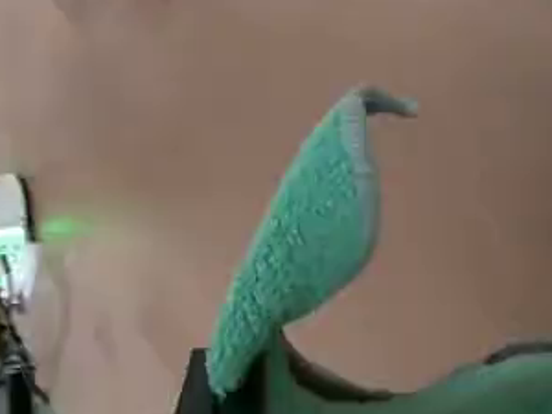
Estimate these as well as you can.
Query: Tell me which of the surface at (61, 293) and the surface at (514, 203) sits nearer to the lens.
[A] the surface at (61, 293) [B] the surface at (514, 203)
Result: B
Query: How far off is the surface at (317, 116) from the surface at (35, 91)?
[A] 69.2 centimeters [B] 142.2 centimeters [C] 33.6 centimeters [D] 292.4 centimeters
Result: A
Query: Distance between the surface at (356, 37) and the surface at (61, 293) please
[A] 237.4 centimeters [B] 107.1 centimeters [C] 72.0 centimeters [D] 159.5 centimeters
Result: C
Query: The surface at (317, 116) and the surface at (35, 91): which one is nearer to the camera?
[A] the surface at (317, 116) [B] the surface at (35, 91)
Result: A
Query: Find the depth of the surface at (356, 37).
[A] 13.8 centimeters [B] 28.3 centimeters [C] 58.0 centimeters [D] 6.7 centimeters
Result: C
Query: How far back from the lens is the surface at (433, 37)?
[A] 51.9 centimeters [B] 31.9 centimeters
Result: A
Query: distance from camera to the surface at (420, 219)?
[A] 28.3 centimeters [B] 54.5 centimeters
Result: B
